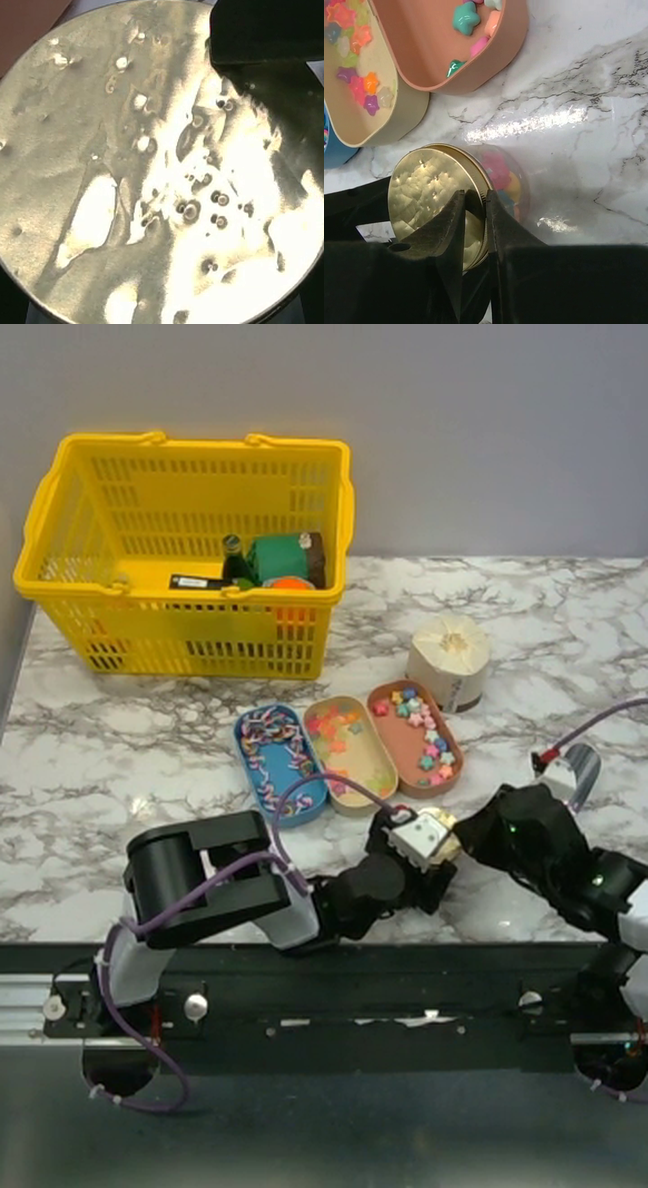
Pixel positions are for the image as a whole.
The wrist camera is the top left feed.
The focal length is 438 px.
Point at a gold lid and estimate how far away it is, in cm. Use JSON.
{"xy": [158, 175], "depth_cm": 9.3}
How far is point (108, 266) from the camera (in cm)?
8.5
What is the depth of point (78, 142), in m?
0.094
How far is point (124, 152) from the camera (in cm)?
9.4
